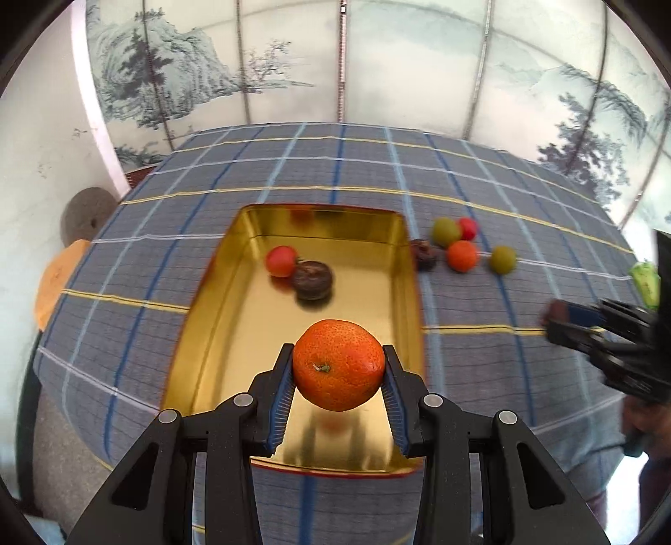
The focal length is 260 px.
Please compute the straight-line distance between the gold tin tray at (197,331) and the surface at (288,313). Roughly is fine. about 9 cm
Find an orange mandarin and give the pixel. (339,364)
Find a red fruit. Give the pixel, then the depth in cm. (281,261), 24 cm
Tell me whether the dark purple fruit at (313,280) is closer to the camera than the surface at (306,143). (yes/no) yes
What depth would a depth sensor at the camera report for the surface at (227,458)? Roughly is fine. about 5 cm
